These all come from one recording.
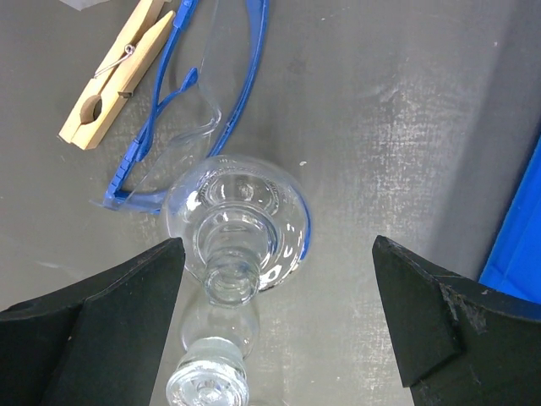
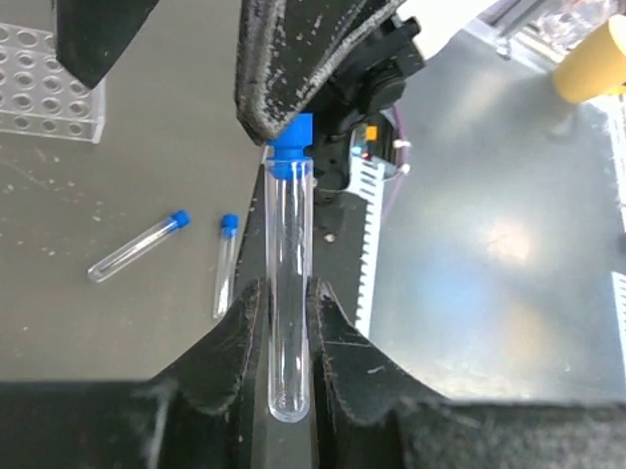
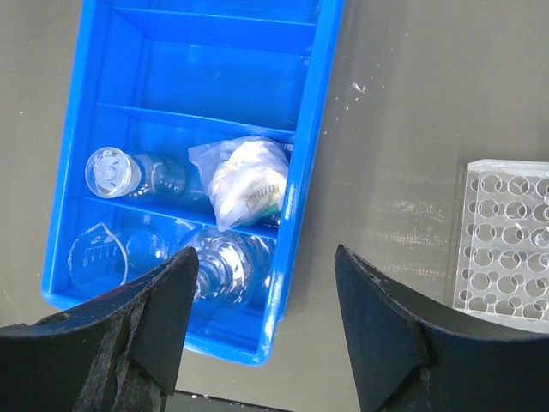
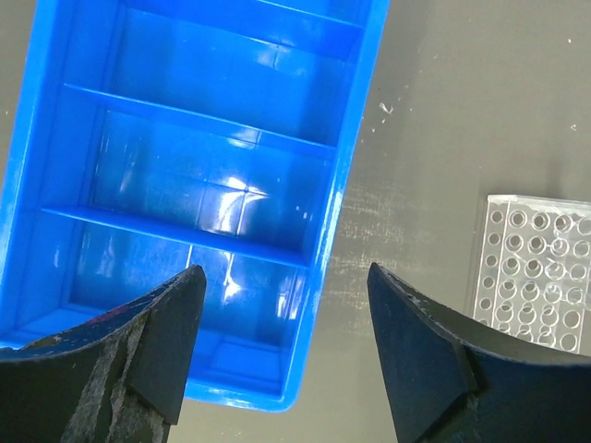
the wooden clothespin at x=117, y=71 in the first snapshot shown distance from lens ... 16.6 cm
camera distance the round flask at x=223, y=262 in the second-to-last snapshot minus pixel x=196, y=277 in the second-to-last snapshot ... 12.7 cm
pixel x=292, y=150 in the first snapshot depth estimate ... 19.8 cm
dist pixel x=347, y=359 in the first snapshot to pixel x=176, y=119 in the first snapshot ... 22.1 cm
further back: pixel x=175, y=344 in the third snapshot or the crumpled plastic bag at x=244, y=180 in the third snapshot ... the crumpled plastic bag at x=244, y=180 in the third snapshot
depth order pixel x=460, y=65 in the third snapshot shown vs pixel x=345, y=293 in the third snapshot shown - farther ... pixel x=460, y=65 in the third snapshot shown
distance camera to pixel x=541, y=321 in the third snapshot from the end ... 57.5 cm
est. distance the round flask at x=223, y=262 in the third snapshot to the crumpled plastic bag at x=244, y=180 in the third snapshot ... 6.8 cm
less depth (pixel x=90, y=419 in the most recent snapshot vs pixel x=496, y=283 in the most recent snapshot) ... pixel x=90, y=419 in the most recent snapshot
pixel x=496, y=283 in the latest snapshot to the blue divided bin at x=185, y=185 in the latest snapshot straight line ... 28.2 cm
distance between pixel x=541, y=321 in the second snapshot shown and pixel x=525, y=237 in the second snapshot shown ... 9.9 cm
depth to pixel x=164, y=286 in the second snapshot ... 39.0 cm
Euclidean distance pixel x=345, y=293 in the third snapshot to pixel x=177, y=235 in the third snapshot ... 24.7 cm
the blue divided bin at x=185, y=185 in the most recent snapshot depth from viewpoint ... 29.7 cm
